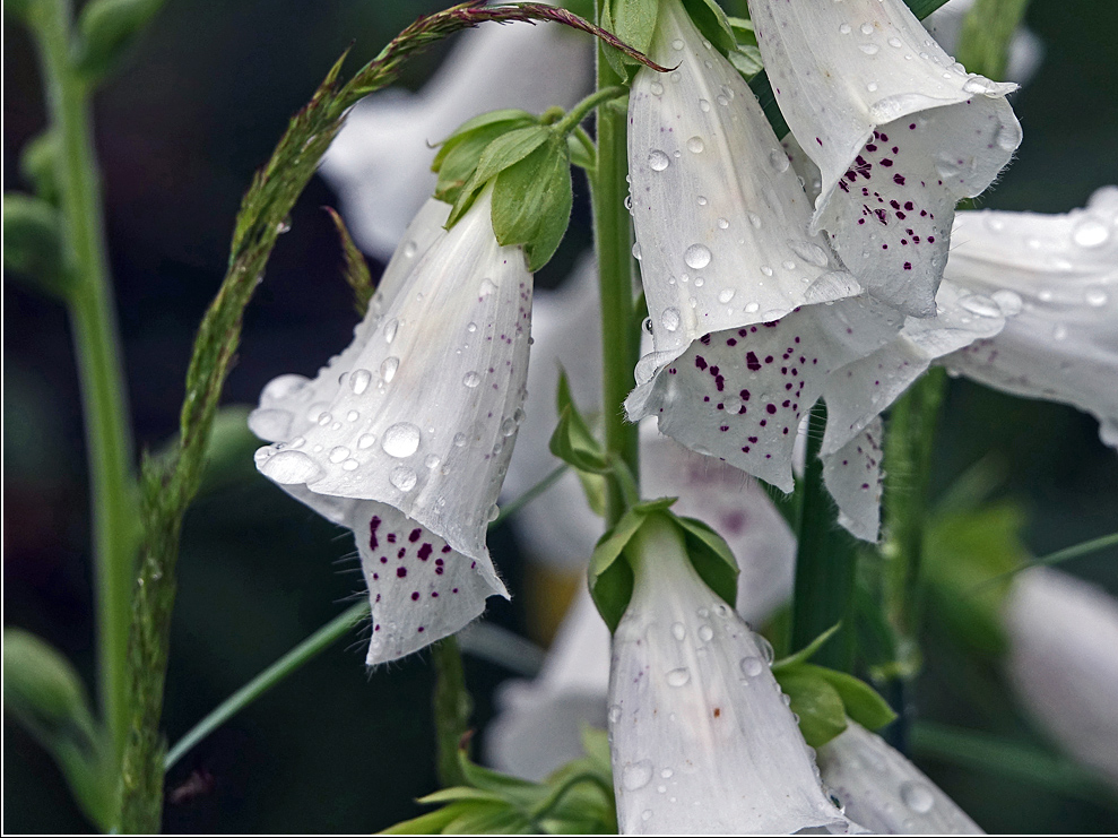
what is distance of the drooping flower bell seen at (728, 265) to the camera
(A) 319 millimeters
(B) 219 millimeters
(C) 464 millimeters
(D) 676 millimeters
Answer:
B
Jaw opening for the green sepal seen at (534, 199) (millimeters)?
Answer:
9 millimeters
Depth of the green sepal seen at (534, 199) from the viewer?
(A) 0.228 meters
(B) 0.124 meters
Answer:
A
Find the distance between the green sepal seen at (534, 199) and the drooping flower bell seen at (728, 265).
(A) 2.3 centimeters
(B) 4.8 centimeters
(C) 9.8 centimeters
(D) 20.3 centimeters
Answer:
A
